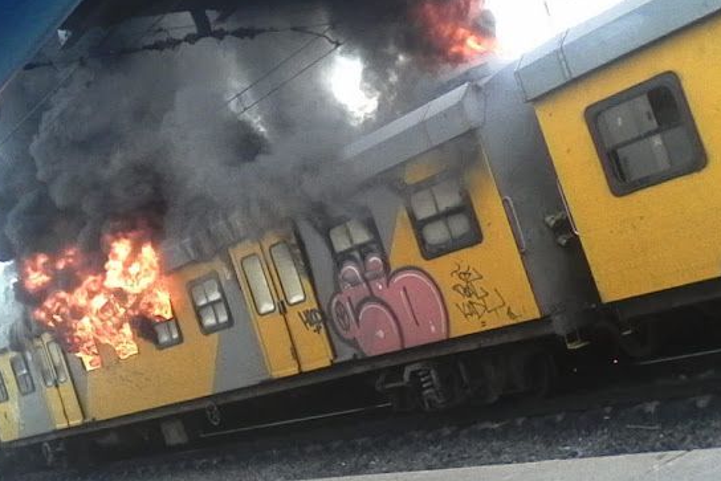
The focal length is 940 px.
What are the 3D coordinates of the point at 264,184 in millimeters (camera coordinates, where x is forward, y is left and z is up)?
(11026, 1126, 653)

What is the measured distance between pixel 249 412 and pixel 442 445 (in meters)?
7.82

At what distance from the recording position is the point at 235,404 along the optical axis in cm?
1672

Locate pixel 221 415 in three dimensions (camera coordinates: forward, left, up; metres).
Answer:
(16.87, 2.48, -3.14)

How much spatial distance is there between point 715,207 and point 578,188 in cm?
123

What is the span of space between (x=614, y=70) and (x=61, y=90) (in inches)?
429

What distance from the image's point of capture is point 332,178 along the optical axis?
32.9 feet

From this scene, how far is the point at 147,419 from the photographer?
15.2 meters

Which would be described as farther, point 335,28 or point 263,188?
point 335,28

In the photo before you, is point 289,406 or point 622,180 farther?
point 289,406

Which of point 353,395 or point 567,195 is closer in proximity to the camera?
point 567,195

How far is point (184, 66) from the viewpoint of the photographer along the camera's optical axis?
1616 cm

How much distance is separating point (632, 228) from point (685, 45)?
1529 millimetres

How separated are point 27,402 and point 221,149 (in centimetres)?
799

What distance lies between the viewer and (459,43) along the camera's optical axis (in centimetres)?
1620

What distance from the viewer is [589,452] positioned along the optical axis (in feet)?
24.0

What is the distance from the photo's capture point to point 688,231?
7.15 meters

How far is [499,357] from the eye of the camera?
970 centimetres

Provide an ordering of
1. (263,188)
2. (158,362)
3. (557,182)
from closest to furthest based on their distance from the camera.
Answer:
(557,182)
(263,188)
(158,362)

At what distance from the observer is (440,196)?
906cm

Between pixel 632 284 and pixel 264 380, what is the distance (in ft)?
18.9

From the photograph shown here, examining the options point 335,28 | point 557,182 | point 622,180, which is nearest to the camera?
point 622,180

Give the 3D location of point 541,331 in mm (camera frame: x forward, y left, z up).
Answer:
(8576, -1670, -844)
